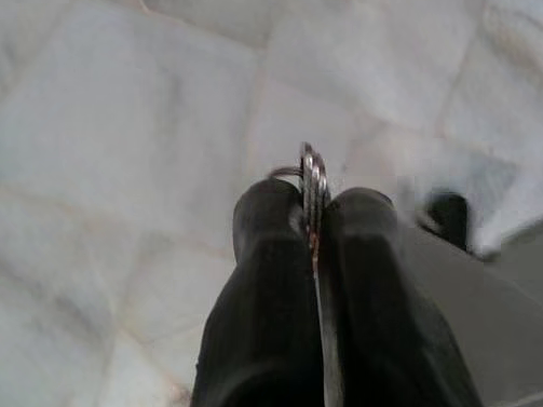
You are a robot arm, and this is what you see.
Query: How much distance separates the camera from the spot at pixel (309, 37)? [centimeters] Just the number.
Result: 62.5
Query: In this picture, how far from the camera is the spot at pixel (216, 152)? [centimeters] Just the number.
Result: 62.5
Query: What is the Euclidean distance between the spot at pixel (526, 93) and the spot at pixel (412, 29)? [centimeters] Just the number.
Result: 20.2
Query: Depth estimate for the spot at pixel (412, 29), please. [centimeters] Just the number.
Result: 64.0
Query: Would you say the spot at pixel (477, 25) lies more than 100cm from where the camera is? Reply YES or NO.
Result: NO
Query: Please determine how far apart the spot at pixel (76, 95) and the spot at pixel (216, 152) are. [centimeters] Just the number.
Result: 20.7
